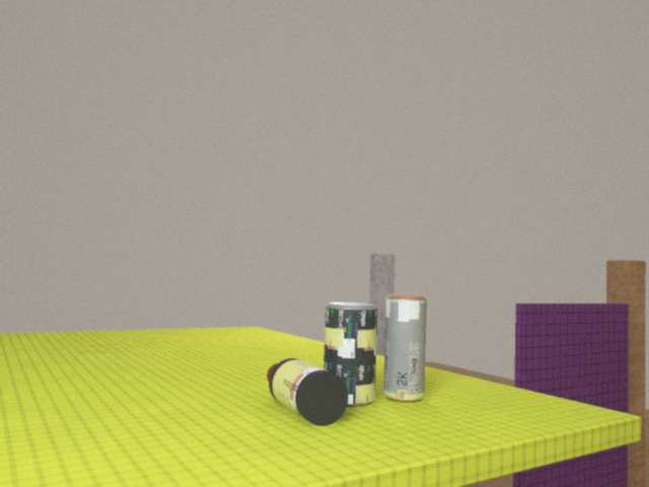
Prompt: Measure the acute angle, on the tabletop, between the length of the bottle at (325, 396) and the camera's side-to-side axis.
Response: Approximately 64°.

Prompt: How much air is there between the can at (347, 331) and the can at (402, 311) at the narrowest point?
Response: Approximately 1.8 centimeters.

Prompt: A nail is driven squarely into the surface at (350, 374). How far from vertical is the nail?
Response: Approximately 90°.

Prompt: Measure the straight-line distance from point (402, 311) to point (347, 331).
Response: Approximately 8.1 centimeters.

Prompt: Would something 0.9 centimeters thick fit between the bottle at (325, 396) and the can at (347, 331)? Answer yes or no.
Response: Yes.

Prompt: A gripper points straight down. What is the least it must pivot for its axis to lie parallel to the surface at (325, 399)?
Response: Approximately 0°.

